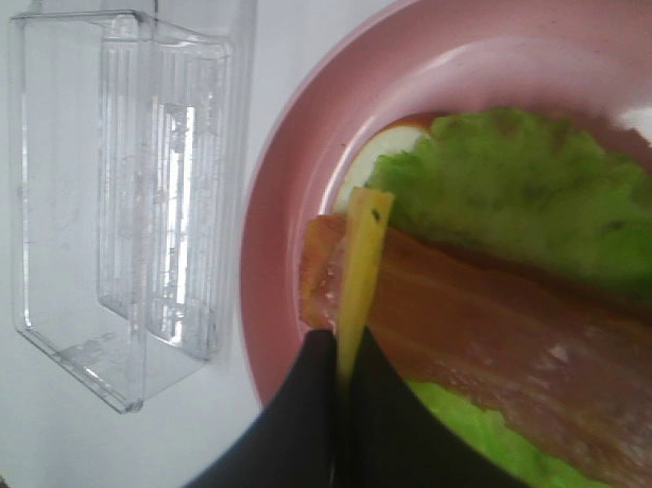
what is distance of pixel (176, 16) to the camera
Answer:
27 centimetres.
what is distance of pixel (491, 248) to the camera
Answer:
15 centimetres.
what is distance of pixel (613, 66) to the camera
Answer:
14 centimetres.
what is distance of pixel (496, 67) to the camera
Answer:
16 centimetres.
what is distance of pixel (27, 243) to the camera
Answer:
34 centimetres.
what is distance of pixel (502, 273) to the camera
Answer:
15 centimetres.
